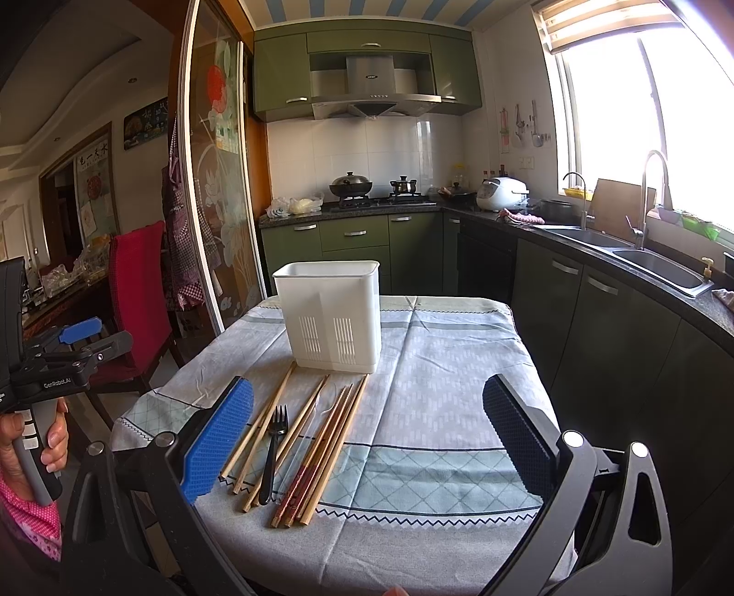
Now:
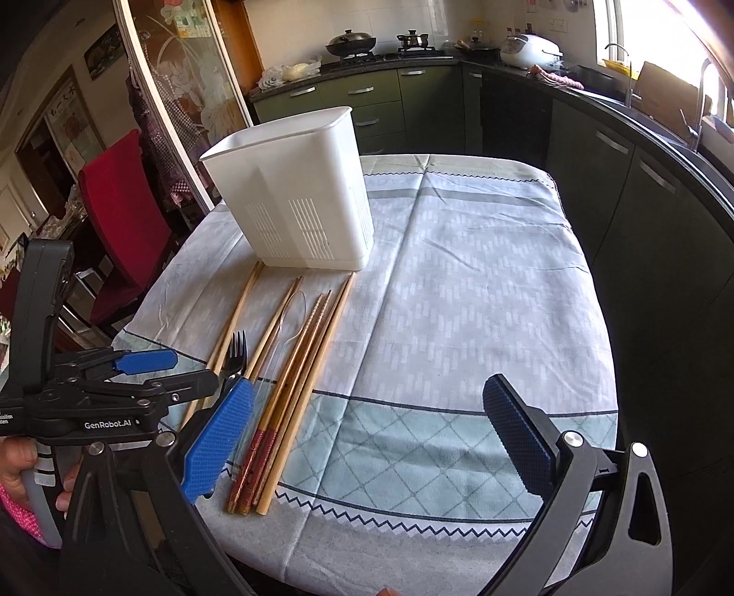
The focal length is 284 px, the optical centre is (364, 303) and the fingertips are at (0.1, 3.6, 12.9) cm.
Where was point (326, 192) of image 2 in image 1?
[361, 317]
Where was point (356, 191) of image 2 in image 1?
[377, 318]
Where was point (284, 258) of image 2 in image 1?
[316, 360]
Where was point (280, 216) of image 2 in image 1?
[324, 329]
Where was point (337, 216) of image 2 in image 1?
[365, 333]
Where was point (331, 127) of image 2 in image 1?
[371, 275]
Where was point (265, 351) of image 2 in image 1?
[304, 419]
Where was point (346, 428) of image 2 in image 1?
[370, 463]
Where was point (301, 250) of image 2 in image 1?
[332, 355]
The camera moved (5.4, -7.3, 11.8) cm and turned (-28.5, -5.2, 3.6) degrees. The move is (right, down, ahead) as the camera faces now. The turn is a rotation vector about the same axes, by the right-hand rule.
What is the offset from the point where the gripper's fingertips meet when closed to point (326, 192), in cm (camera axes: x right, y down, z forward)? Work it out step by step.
Same point in image 1: (361, 317)
Lens distortion: small
Without the rotation = (361, 317) rotated by (28.5, 5.2, -3.6) degrees = (385, 166)
Shift in x = 385 - 326 = 59 px
Pixels from centre = 385 - 364 = 21 px
Depth = (focal length * move right - pixels from centre * move ahead) / shift = (284 * 5.4 - 21 * 11.8) / 59 = (1533.6 - 247.8) / 59 = 1285.8 / 59 = 21.8 cm
Right of the camera ≈ -3.1 cm
Down from the camera ≈ -9.0 cm
From the fingertips = (right, down, depth) - fingertips = (-3.1, -9.0, 21.8) - (0.1, 3.6, 12.9) = (-3.2, -12.6, 8.9) cm
Between the fingers? no
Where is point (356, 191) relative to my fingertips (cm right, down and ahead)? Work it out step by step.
Same point in image 1: (377, 318)
Lens distortion: small
Without the rotation = (377, 318) rotated by (28.5, 5.2, -3.6) degrees = (403, 165)
Shift in x = 403 - 356 = 47 px
Pixels from centre = 403 - 364 = 39 px
Depth = (focal length * move right - pixels from centre * move ahead) / shift = (284 * 5.4 - 39 * 11.8) / 47 = (1533.6 - 460.2) / 47 = 1073.4 / 47 = 22.8 cm
Right of the camera ≈ -0.7 cm
Down from the camera ≈ -9.5 cm
From the fingertips = (right, down, depth) - fingertips = (-0.7, -9.5, 22.8) - (0.1, 3.6, 12.9) = (-0.8, -13.1, 9.9) cm
Between the fingers? no
